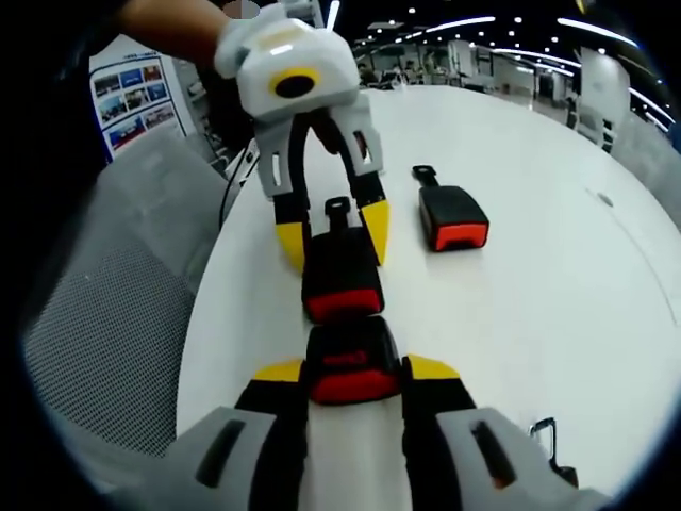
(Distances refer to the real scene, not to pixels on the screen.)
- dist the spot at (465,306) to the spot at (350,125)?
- 150 mm
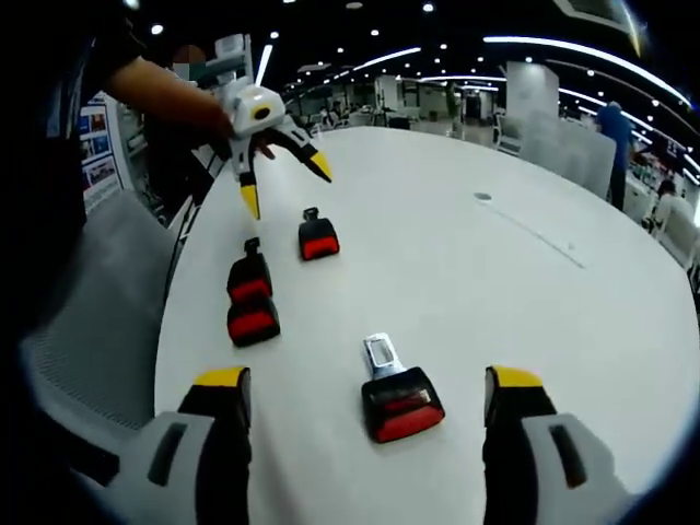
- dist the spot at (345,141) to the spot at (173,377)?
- 1138 mm
